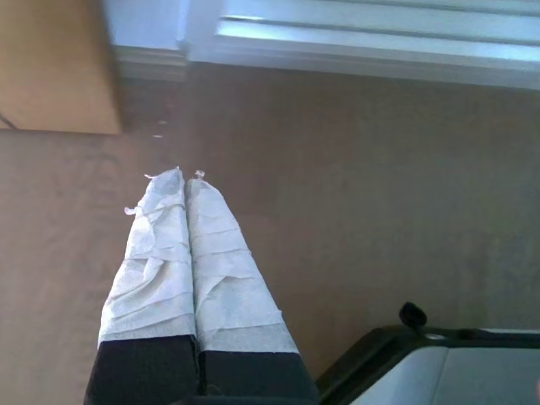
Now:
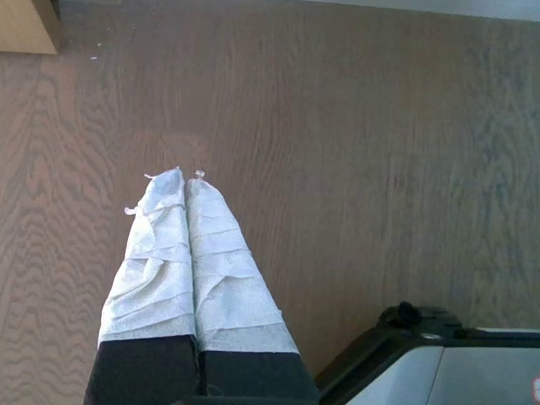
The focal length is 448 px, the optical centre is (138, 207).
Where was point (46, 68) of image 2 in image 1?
[108, 148]
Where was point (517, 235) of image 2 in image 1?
out of view
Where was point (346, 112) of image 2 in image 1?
[415, 190]
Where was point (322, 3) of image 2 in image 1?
[388, 78]
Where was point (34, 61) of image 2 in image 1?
[96, 141]
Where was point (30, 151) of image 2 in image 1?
[94, 233]
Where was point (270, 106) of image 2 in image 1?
[337, 185]
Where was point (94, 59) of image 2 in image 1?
[157, 137]
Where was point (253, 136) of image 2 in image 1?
[321, 216]
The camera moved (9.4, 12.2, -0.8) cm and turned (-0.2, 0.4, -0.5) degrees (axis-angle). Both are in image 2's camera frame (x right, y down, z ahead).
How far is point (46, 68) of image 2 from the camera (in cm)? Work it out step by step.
Same point in image 1: (108, 148)
Lens distortion: small
With the camera's turn undone = (108, 148) rotated by (0.2, -0.4, 0.5) degrees = (105, 146)
Disparity in y = 146 − 68 = 78 px
Pixels from centre = 146 − 207 = -61 px
Depth = (focal length × move down − pixels from centre × move ahead) ÷ disparity = (448 × 12.2 − (-61) × (-0.8)) ÷ 78 = (5465.6 − 48.8) ÷ 78 = 5416.8 ÷ 78 = 69.4 cm
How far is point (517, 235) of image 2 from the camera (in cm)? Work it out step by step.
Same point in image 1: out of view, so can't triangulate
Estimated depth ≈ 66.2 cm
